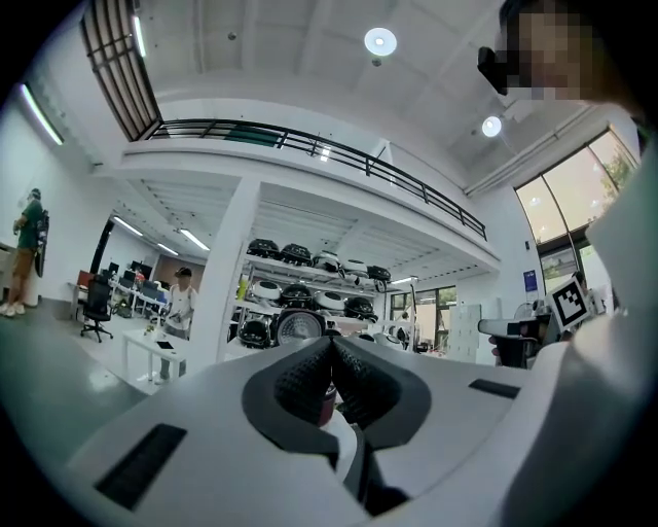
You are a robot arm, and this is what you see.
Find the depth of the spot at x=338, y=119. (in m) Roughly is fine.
around 2.7 metres

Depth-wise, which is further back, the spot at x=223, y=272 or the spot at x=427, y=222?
the spot at x=427, y=222

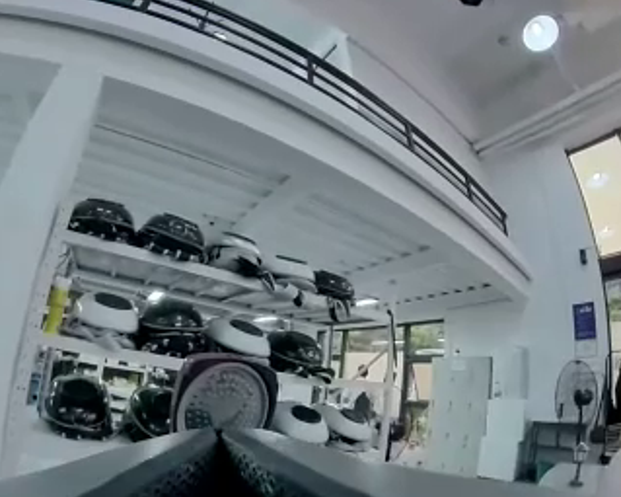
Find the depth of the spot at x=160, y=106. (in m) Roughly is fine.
around 1.3 metres

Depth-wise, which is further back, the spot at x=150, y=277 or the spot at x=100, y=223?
the spot at x=150, y=277

